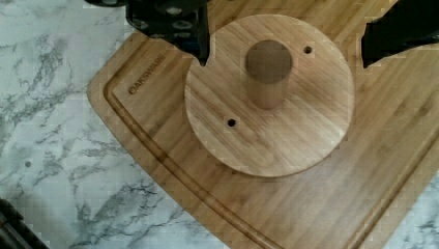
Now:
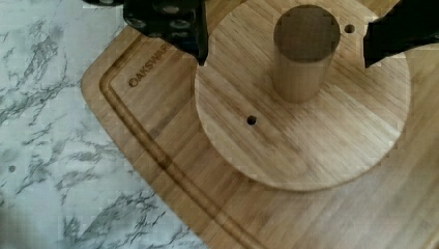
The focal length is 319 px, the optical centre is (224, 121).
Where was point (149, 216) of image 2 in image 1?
[150, 201]
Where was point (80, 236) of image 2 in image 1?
[91, 218]
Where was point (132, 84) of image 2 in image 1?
[131, 92]
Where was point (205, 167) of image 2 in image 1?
[195, 160]
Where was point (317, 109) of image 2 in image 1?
[282, 114]
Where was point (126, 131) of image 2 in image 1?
[128, 131]
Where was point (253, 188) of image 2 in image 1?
[234, 176]
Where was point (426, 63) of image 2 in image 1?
[370, 74]
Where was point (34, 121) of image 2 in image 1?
[45, 123]
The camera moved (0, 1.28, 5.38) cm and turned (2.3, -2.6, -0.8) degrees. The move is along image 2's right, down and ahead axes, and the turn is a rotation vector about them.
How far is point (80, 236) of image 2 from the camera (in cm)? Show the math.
Match in image 1: (91, 218)
Lens distortion: small
With the camera's turn undone = (91, 218) rotated by (-2.3, 2.6, 0.8) degrees = (105, 229)
Parallax in x = 105 - 80 = 25 px
Pixels from centre = 105 - 224 = -119 px
Depth = (focal length * move right - pixels from centre * move ahead) / parallax = (319 * 0 - (-119) * 5.38) / 25 = (0 - (-640.22)) / 25 = 640.22 / 25 = 25.6 cm
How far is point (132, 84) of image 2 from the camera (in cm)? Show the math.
Match in image 1: (131, 92)
Lens distortion: small
With the camera's turn undone = (131, 92) rotated by (-2.3, 2.6, 0.8) degrees = (147, 104)
Parallax in y = 104 - 84 = 20 px
Pixels from centre = 104 - 121 = -17 px
Depth = (focal length * move down - pixels from centre * move ahead) / parallax = (319 * 1.28 - (-17) * 5.38) / 20 = (408.32 - (-91.46)) / 20 = 499.78 / 20 = 25.0 cm
